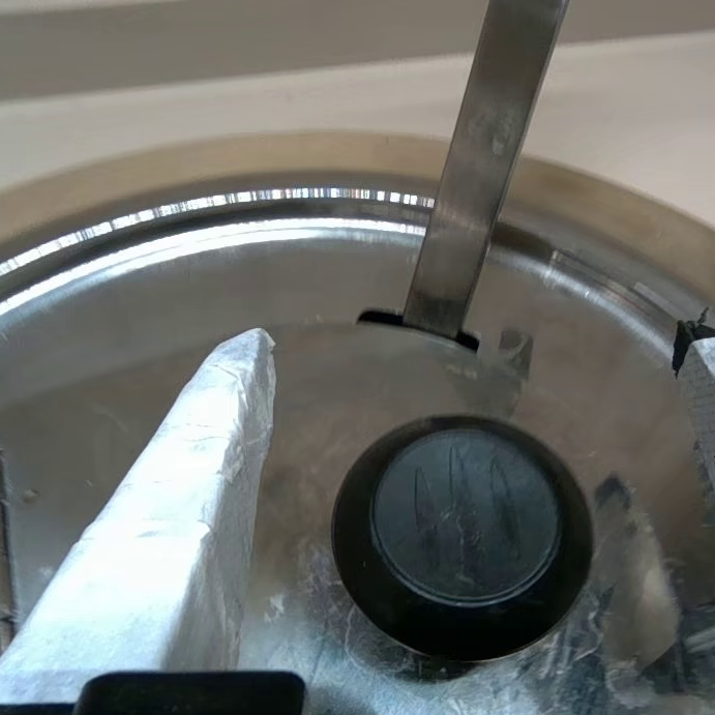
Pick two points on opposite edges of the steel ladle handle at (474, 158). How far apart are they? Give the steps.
True span ~ 1.5 cm
Edge pixels: (448, 150), (513, 171)
Apparent span = sqrt((513 - 448)**2 + (171 - 150)**2) = 68 px
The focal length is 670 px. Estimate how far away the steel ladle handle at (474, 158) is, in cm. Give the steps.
Depth = focal length * true span / apparent span = 670 * 1.5 / 68 = 14.8 cm
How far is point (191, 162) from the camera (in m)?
0.191
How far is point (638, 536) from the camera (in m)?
0.133
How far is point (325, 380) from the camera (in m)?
0.155
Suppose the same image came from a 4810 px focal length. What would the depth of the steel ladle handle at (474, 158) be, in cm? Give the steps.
Depth = focal length * true span / apparent span = 4810 * 1.5 / 68 = 106.1 cm
